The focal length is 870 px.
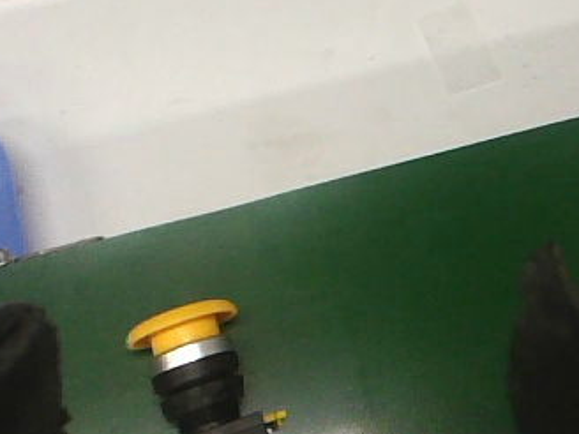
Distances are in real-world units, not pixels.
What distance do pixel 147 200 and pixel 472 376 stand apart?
0.531 feet

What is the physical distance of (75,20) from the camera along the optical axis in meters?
0.414

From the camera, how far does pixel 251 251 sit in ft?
1.030

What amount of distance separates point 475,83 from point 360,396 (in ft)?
0.608

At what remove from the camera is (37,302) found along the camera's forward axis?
301mm

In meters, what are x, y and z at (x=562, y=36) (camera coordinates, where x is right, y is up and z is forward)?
(0.137, 0.091, 0.433)

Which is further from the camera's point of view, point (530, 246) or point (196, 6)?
point (196, 6)

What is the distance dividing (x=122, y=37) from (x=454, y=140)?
166 millimetres

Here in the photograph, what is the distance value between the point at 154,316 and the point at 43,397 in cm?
19.4

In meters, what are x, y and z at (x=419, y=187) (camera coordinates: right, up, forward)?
(0.049, 0.011, 0.328)

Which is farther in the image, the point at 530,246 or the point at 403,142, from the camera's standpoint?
the point at 403,142

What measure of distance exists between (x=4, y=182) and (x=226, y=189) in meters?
0.096

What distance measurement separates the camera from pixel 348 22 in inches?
16.79

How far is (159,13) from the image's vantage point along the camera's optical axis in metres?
0.420

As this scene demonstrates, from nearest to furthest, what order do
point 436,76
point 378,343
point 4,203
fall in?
1. point 378,343
2. point 4,203
3. point 436,76

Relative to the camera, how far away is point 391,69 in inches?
16.51

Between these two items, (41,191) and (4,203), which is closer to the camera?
(4,203)

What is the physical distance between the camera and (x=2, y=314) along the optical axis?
0.349 ft

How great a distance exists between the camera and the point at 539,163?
1.100 ft

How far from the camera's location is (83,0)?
41.8 centimetres

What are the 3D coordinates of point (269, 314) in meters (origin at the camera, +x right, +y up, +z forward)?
(-0.007, -0.034, 0.307)

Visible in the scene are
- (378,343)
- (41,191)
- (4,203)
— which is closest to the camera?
(378,343)

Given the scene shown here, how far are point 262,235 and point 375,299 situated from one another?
0.152ft
